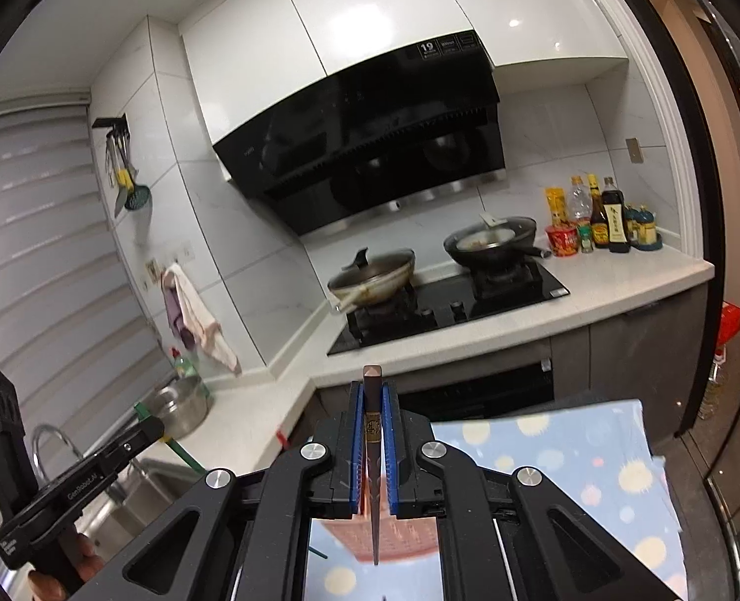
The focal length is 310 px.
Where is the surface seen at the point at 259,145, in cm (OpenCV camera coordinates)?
(-35.4, -50.3, 85.5)

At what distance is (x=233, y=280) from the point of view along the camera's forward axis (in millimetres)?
880

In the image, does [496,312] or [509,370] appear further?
[496,312]

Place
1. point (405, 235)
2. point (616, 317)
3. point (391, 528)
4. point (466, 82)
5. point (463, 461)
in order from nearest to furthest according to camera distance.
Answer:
point (463, 461) → point (391, 528) → point (616, 317) → point (466, 82) → point (405, 235)

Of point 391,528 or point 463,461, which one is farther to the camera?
point 391,528

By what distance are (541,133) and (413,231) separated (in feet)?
2.317

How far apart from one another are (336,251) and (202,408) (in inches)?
33.73

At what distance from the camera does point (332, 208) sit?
1.176m

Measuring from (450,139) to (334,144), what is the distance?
397mm

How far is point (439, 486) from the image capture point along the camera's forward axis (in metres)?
0.067

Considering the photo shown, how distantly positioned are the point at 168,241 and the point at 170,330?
0.340 metres

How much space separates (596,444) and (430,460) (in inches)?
19.75

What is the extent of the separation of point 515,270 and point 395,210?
0.518 meters

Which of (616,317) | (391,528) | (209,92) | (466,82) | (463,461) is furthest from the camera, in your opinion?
(209,92)

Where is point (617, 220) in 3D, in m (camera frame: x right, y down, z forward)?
(0.841, -0.287, 0.772)

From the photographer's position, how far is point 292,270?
4.038ft

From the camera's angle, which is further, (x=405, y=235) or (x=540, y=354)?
(x=405, y=235)

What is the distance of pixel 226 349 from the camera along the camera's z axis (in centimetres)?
90.8

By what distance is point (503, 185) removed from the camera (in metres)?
1.098

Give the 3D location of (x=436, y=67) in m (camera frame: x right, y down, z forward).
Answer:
(0.182, -0.655, 0.663)

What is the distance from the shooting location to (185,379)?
3.014 ft

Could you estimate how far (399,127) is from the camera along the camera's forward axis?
0.814 m

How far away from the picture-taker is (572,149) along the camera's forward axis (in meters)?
0.961
